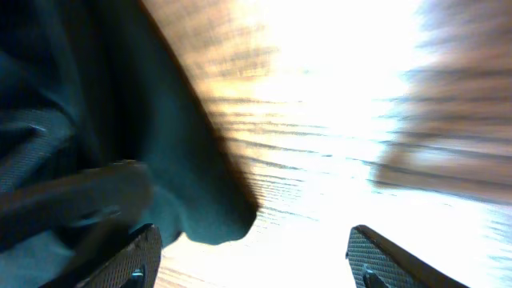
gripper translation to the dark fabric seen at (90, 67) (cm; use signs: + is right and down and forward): (-7, -5, 4)
